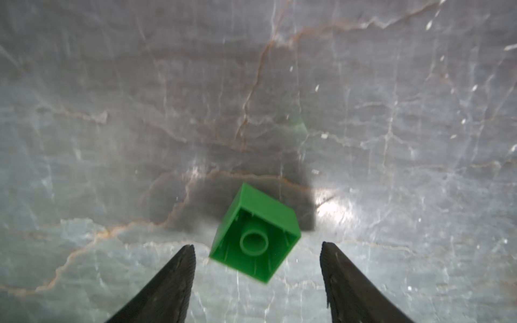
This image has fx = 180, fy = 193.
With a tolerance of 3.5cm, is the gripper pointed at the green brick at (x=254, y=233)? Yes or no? Yes
